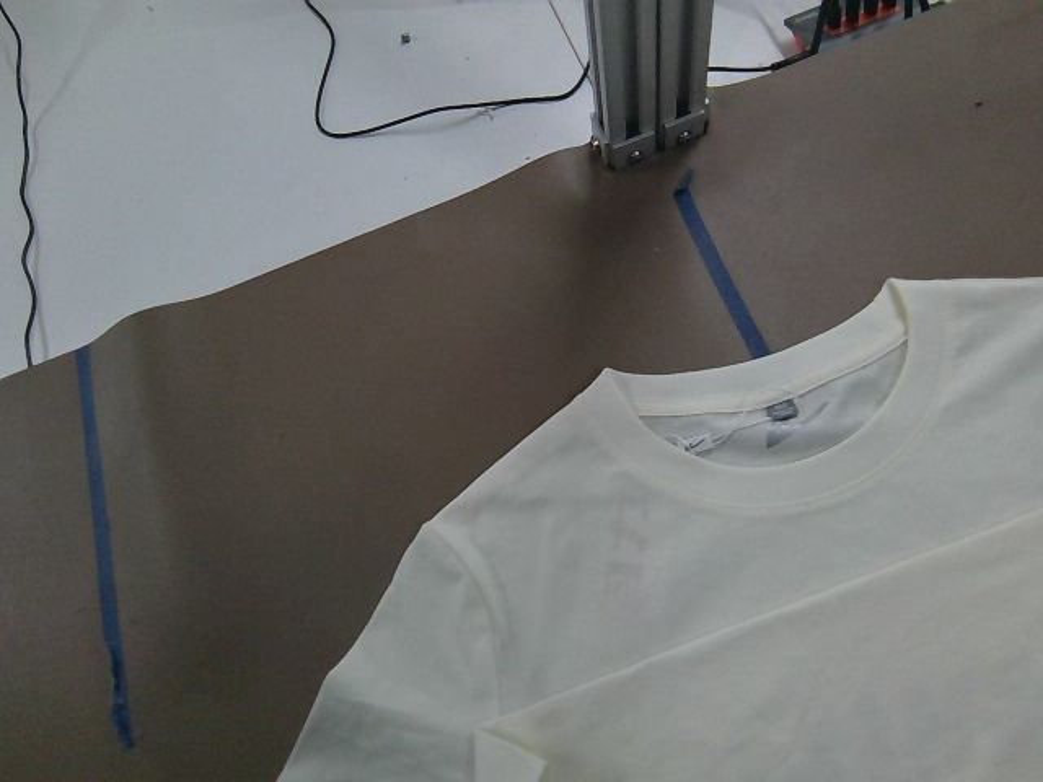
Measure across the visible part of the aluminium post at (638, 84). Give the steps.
Real span ≈ 7.0 cm
Endpoints: (592, 84), (708, 84)
Span in pixels = 708 - 592 = 116 px
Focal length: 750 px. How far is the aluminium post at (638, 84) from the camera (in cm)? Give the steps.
Depth = focal length · real span / span in pixels = 750 · 7.0 / 116 = 45.3 cm
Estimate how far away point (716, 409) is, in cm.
41.1
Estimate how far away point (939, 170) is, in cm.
44.2
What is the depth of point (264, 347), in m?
0.477
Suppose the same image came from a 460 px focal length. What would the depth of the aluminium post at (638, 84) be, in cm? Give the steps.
Depth = focal length · real span / span in pixels = 460 · 7.0 / 116 = 27.8 cm
